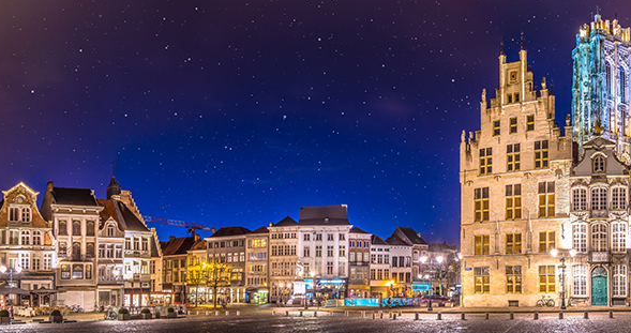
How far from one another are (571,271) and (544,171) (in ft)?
26.6

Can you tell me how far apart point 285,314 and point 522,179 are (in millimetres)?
22533

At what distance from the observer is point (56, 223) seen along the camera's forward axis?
7642cm

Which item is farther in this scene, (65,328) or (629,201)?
(629,201)

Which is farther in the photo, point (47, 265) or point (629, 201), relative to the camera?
point (47, 265)

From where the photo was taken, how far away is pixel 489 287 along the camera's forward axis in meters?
66.0

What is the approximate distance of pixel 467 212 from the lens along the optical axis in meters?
68.5

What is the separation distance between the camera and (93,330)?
124 ft

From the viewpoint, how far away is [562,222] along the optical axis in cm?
6190

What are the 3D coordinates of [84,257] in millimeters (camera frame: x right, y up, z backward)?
(-22919, -9018, -77611)

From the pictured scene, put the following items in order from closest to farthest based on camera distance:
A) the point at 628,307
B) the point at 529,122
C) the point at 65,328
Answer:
the point at 65,328, the point at 628,307, the point at 529,122

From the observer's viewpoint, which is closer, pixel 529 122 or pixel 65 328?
pixel 65 328

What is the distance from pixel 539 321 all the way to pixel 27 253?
51.4 metres

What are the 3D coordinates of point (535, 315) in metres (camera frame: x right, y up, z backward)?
(11.65, -7.90, -41.92)

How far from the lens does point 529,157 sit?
64354mm

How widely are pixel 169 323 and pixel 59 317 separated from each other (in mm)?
9398

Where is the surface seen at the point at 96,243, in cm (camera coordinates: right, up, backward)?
(-2199, -776, -7886)

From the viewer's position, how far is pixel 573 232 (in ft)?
201

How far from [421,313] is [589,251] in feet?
51.3

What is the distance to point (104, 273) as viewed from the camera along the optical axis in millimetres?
79711

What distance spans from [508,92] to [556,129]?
213 inches

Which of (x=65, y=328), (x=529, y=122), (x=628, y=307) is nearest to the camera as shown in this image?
(x=65, y=328)

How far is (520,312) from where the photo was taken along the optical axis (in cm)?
5199
